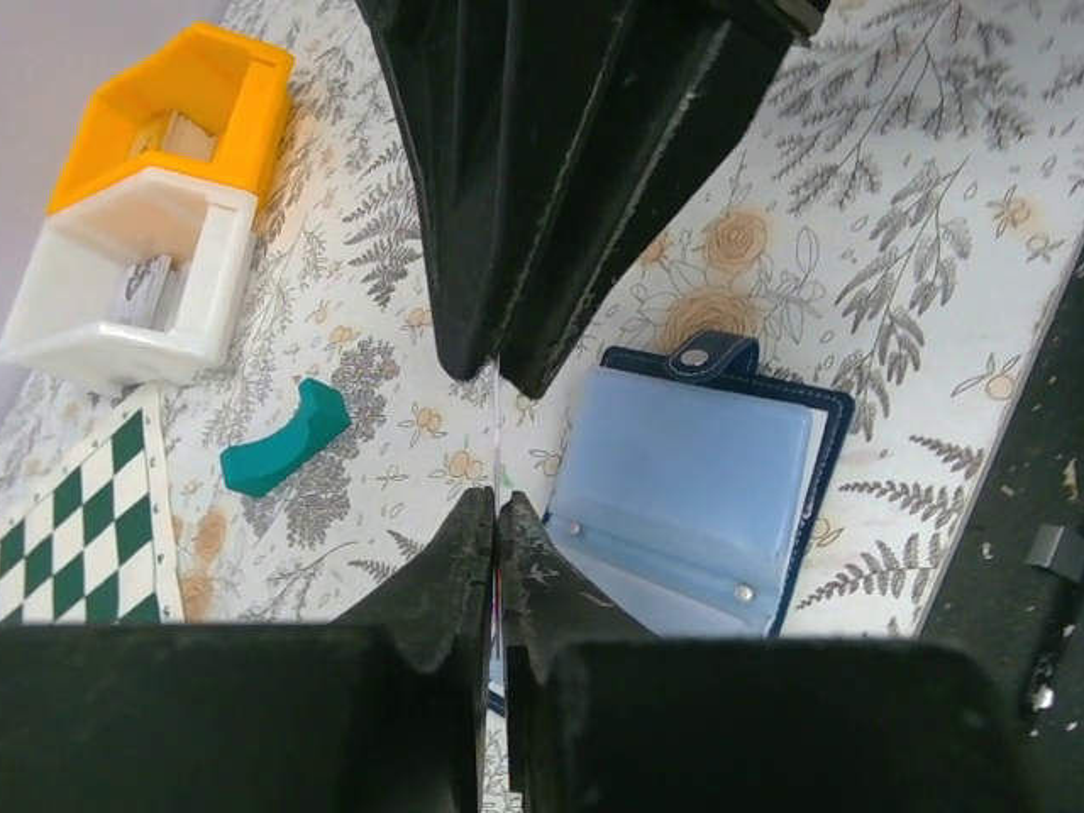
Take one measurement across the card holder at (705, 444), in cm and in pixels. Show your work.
True size ≈ 9.6 cm
Opposite edges: (571, 441), (814, 522)
Size in pixels = √((814 - 571)² + (522 - 441)²) = 256 px
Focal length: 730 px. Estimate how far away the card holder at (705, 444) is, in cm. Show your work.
Depth = focal length · true size / size in pixels = 730 · 9.6 / 256 = 27.4 cm
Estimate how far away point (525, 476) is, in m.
0.323
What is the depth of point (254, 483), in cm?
40.4
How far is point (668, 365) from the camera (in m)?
0.262
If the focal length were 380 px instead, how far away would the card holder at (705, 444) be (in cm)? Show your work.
Depth = focal length · true size / size in pixels = 380 · 9.6 / 256 = 14.2 cm
